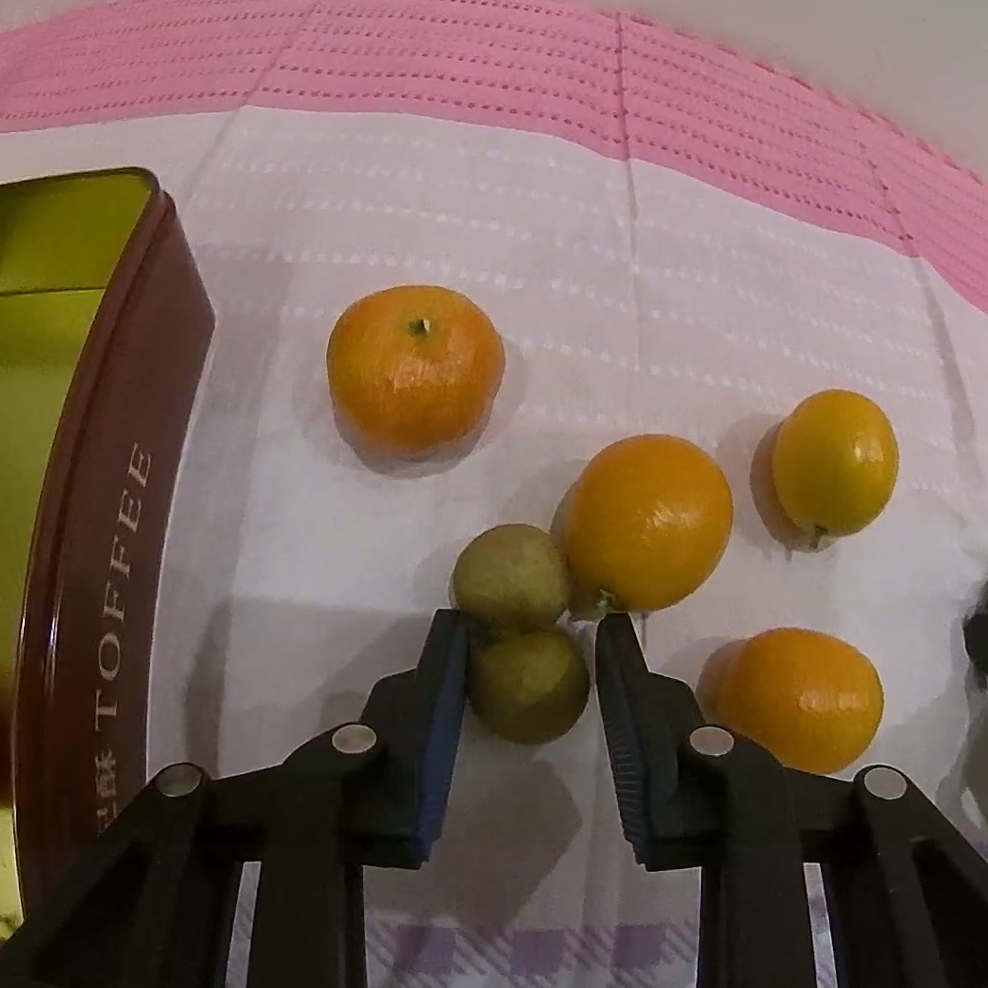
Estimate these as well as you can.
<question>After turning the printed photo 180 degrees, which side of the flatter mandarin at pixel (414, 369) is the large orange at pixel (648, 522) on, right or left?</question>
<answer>left</answer>
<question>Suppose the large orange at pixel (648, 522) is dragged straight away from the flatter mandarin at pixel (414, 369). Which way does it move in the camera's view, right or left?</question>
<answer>right</answer>
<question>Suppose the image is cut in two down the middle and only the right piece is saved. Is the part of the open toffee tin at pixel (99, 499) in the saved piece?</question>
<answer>no</answer>
